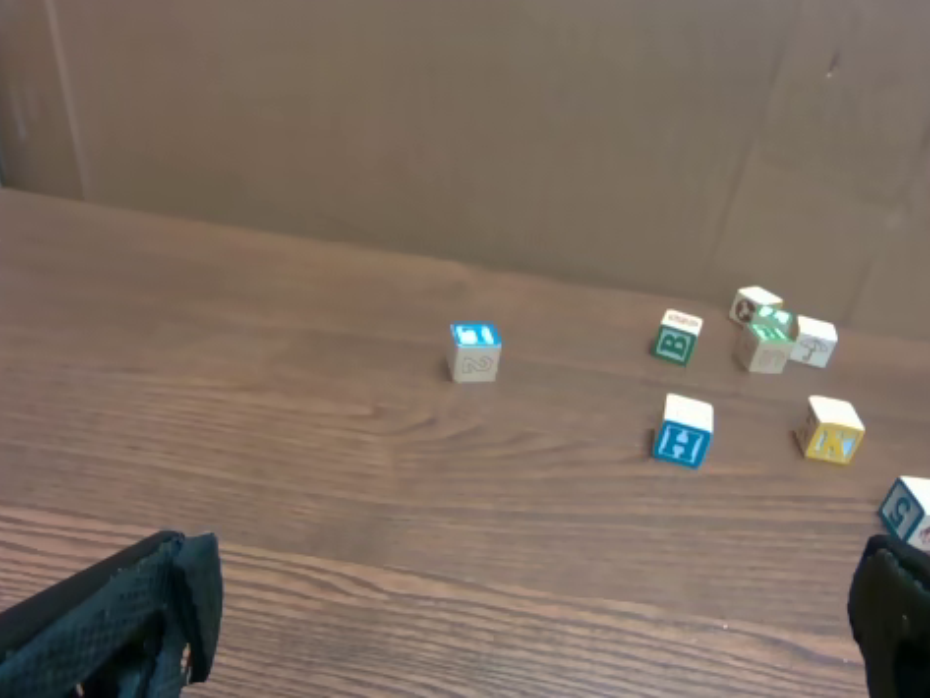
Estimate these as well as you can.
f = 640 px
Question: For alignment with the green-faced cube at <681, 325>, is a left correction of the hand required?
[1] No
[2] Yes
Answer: 1

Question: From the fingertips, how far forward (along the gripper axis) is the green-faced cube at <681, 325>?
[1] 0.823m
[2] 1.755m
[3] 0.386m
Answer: 3

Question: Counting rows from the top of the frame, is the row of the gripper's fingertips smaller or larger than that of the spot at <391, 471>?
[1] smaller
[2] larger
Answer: 2

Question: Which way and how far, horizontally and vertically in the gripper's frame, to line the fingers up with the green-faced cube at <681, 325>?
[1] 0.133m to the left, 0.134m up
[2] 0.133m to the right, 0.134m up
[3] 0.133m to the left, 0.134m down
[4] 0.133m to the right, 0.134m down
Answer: 4

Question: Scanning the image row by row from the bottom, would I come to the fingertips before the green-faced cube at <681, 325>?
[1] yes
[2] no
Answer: 1

